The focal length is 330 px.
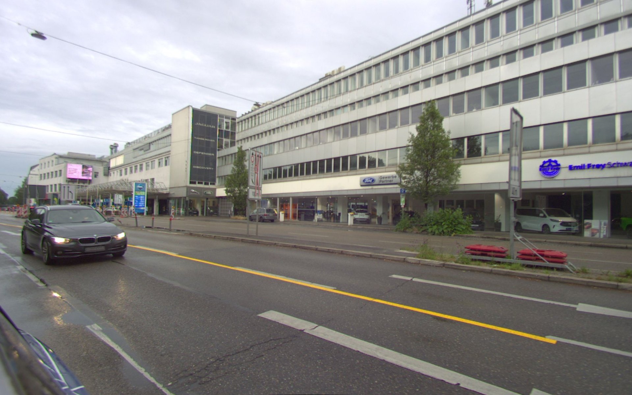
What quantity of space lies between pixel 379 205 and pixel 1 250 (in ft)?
101

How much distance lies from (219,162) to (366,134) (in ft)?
107

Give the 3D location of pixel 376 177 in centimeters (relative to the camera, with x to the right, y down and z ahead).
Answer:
(626, -181, 3170)

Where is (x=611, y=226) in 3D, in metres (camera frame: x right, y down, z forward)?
(17.33, 1.69, 18.93)

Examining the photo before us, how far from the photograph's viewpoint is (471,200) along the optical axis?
33616 millimetres

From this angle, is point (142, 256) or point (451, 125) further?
point (451, 125)

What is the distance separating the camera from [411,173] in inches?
942

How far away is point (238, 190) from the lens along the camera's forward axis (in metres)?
46.0

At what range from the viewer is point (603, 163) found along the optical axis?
19.0 m

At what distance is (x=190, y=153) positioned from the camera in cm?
5793

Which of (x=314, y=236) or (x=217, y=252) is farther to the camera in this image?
(x=314, y=236)

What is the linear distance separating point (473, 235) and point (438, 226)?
2423mm

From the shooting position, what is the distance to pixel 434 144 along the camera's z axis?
23622 millimetres

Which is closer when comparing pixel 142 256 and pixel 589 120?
pixel 142 256

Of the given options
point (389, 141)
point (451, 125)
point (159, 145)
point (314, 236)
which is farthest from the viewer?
point (159, 145)

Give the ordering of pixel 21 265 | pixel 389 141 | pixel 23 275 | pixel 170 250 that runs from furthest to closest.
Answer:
pixel 389 141
pixel 170 250
pixel 21 265
pixel 23 275

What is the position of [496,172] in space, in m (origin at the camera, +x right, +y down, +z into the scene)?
(13.20, -1.66, 23.42)

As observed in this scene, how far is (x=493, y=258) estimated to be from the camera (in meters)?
7.64

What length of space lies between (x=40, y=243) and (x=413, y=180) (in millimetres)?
25724

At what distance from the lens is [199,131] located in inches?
2322

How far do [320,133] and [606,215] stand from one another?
2709 centimetres

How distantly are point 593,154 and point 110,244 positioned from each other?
24728 mm

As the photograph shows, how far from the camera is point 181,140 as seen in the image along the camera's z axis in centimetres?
5985
